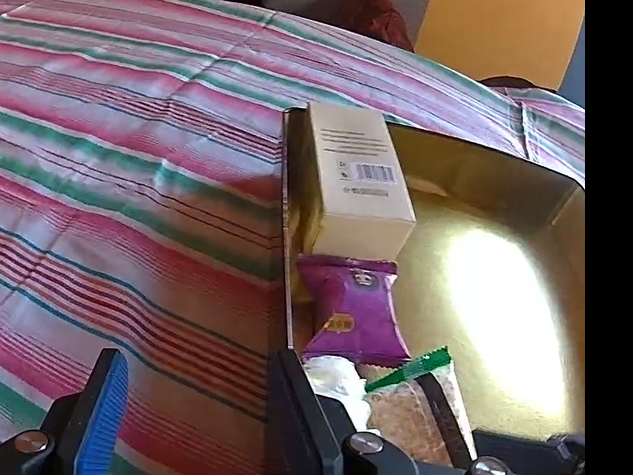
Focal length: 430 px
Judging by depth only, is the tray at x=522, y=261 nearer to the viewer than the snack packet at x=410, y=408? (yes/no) no
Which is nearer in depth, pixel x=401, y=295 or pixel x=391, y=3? pixel x=401, y=295
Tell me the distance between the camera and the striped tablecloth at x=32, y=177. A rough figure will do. 25 cm
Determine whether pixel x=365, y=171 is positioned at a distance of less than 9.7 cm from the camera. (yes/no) no
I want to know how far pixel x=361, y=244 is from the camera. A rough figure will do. 22 cm
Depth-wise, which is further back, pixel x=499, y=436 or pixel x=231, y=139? pixel x=231, y=139
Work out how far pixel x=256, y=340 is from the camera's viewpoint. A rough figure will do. 21 cm
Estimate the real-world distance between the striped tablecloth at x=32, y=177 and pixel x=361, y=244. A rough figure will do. 21 cm
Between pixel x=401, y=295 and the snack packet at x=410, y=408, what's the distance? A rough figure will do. 9 cm
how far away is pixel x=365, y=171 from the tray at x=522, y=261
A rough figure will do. 17 cm
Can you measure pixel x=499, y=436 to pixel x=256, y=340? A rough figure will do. 15 cm
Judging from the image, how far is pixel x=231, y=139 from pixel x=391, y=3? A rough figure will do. 77 cm
